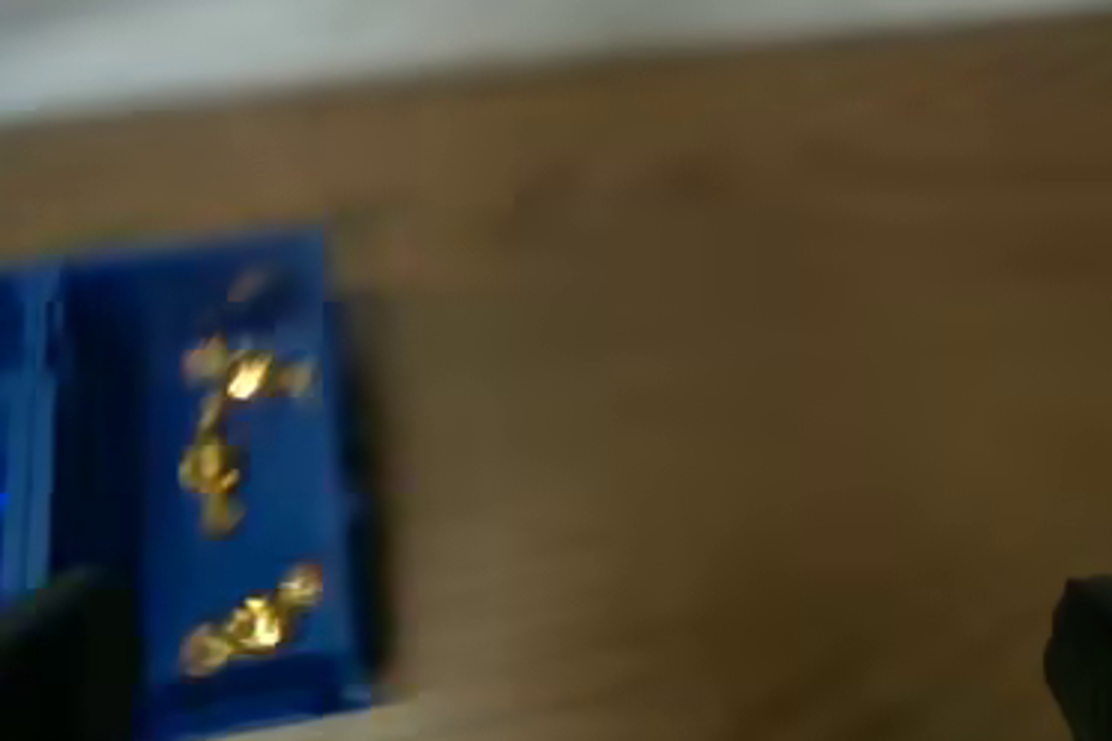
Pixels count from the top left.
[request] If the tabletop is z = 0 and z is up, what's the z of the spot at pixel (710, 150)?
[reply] ~0.0 cm
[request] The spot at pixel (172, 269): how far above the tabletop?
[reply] ~7.1 cm
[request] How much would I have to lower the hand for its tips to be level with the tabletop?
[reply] ~29.8 cm
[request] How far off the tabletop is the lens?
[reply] ~40.1 cm
